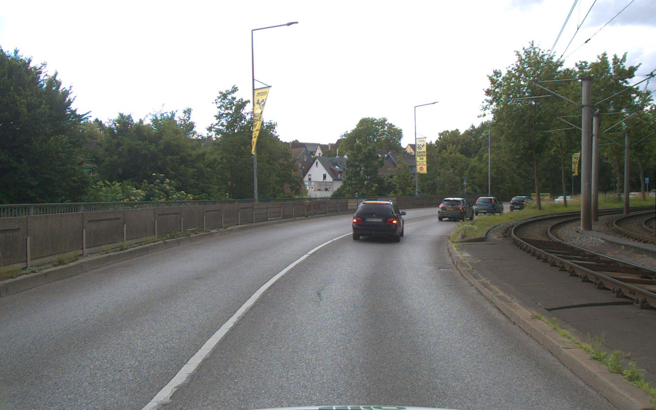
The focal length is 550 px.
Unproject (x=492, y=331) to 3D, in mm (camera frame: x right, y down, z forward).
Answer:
(1921, 1501, 6671)

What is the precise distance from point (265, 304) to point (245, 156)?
29.9m

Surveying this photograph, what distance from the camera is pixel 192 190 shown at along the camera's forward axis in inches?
1239

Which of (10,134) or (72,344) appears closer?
(72,344)

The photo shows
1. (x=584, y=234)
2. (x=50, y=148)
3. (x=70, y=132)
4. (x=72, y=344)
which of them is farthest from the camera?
(x=70, y=132)

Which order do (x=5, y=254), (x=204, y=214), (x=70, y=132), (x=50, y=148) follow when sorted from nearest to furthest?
(x=5, y=254)
(x=204, y=214)
(x=50, y=148)
(x=70, y=132)

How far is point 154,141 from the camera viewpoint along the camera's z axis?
32.2 meters

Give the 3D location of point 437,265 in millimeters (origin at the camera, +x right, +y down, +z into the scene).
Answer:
(2574, 1503, 13623)

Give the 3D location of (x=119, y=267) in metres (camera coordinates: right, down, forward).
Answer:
(-4.52, 1.32, 11.66)

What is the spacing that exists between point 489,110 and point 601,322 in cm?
4235

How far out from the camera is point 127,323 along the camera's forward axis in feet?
22.1

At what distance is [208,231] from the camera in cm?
1979

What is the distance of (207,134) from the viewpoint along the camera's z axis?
44.3 metres

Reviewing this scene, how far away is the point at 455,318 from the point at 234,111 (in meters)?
36.3

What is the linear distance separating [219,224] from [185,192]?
9.25 meters

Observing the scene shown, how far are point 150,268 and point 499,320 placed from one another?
7474mm

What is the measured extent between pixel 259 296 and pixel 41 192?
2050 centimetres

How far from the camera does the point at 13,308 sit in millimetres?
7360

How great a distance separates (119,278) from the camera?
33.1 ft

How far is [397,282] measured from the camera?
10.6 metres

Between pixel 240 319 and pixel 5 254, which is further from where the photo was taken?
pixel 5 254

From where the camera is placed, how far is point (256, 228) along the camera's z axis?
25.2 m

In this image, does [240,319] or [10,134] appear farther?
[10,134]
